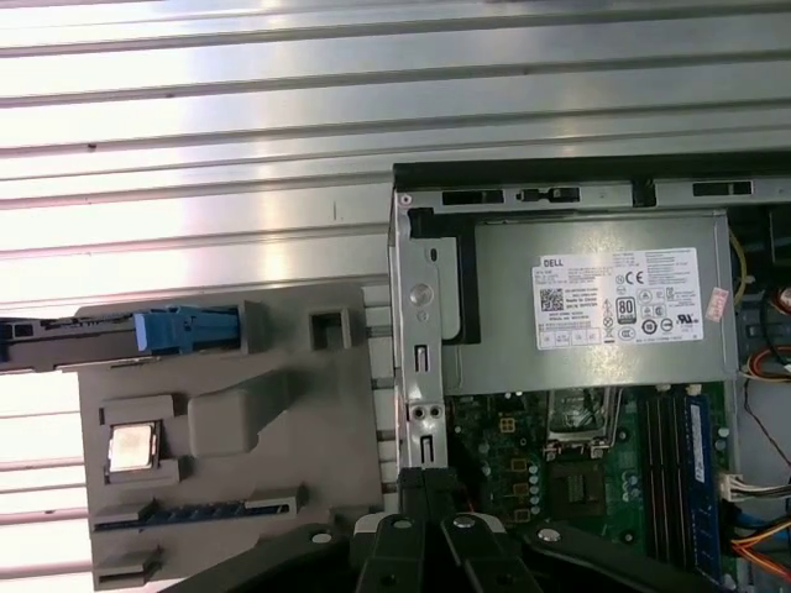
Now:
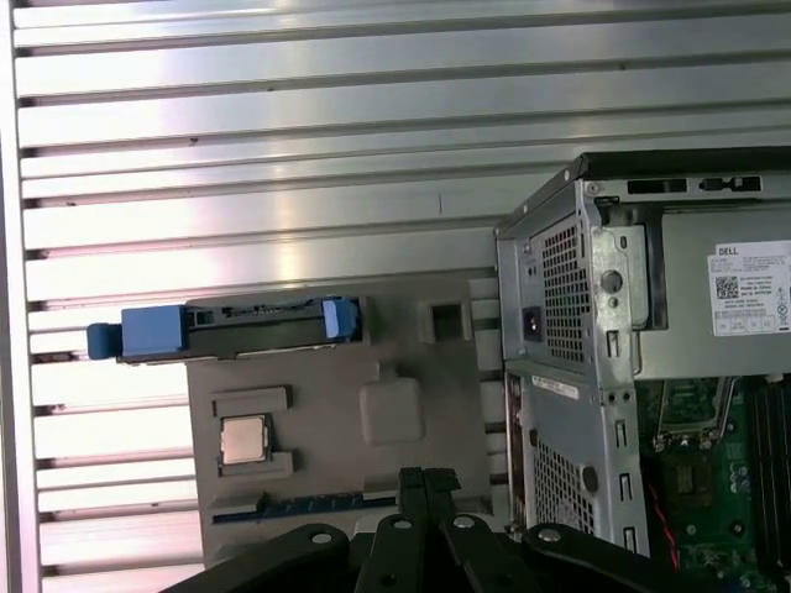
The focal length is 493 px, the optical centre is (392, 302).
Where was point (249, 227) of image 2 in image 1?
[144, 234]
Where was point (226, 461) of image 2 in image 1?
[113, 469]
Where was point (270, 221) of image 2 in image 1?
[167, 228]
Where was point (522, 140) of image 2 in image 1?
[420, 146]
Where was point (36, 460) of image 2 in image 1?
out of view
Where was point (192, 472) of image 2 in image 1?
[83, 480]
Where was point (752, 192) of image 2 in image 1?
[570, 202]
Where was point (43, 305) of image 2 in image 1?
out of view
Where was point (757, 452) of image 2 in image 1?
[648, 462]
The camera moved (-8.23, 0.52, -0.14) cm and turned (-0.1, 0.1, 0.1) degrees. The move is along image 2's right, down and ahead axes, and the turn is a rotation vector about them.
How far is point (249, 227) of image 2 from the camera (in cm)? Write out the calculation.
In image 1: (144, 234)
Lens distortion: small
With the camera's turn undone = (144, 234) rotated by (0.1, -0.1, -0.1) degrees = (143, 233)
Parallax in x = 143 - 249 = -106 px
Pixels from centre = 143 - 392 = -249 px
Depth = (focal length * move right - pixels from centre * move ahead) / parallax = (493 * (-8.23) - (-249) * (-0.14)) / (-106) = (-4057.39 - 34.86) / (-106) = -4092.25 / (-106) = 38.6 cm
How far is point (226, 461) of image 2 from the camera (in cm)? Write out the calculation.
In image 1: (113, 469)
Lens distortion: small
With the camera's turn undone = (113, 469) rotated by (0.1, -0.1, -0.1) degrees = (112, 469)
Parallax in x = 112 - 226 = -114 px
Pixels from centre = 112 - 392 = -280 px
Depth = (focal length * move right - pixels from centre * move ahead) / parallax = (493 * (-8.23) - (-280) * (-0.14)) / (-114) = (-4057.39 - 39.2) / (-114) = -4096.59 / (-114) = 35.9 cm
